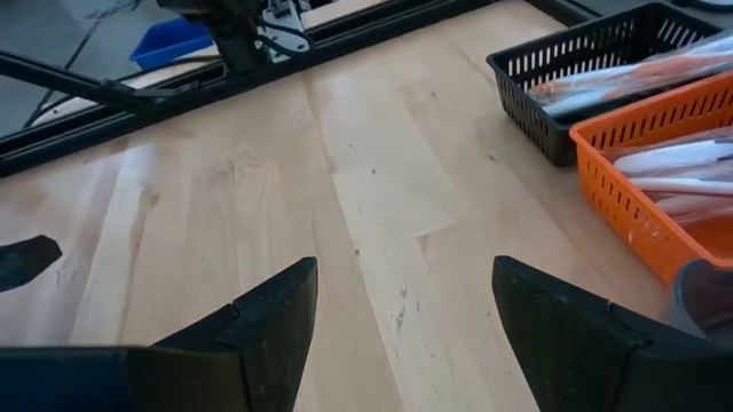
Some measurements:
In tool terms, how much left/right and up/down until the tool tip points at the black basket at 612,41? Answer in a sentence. Depth aside, aligning with the black basket at 612,41 needs a move of 0.200 metres to the right and 0.078 metres up.
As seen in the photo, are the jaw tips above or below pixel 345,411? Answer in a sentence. The jaw tips appear above pixel 345,411 in the photo.
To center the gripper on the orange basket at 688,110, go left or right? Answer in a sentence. To line up with the orange basket at 688,110, the gripper must shift right.
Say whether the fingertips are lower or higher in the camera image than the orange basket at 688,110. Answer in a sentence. In the camera image, the fingertips appear lower than the orange basket at 688,110.
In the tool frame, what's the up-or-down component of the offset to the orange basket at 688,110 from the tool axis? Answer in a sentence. To bring the jaws onto the orange basket at 688,110 vertically in the wrist view, the gripper should travel 0.031 metres up.
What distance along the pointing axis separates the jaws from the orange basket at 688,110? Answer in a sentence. Counting only the direction the gripper points, the orange basket at 688,110 is ahead of the jaw tips by 0.152 metres.
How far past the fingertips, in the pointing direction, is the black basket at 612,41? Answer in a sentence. For the fingertips to be even with the black basket at 612,41, the arm must advance 0.252 metres.
